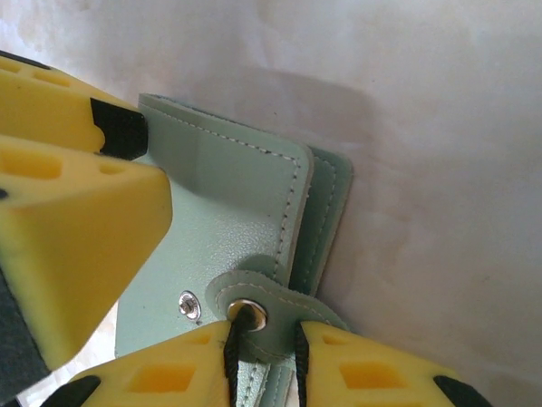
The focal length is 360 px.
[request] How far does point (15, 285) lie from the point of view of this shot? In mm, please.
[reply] Around 53mm.
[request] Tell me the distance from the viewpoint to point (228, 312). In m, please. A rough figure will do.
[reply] Looks like 0.09m.
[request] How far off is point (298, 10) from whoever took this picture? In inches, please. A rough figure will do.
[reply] 3in or so.
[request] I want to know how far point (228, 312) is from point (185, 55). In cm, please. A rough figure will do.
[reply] 8cm or so.
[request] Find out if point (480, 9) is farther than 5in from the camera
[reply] no
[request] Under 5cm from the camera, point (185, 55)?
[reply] no
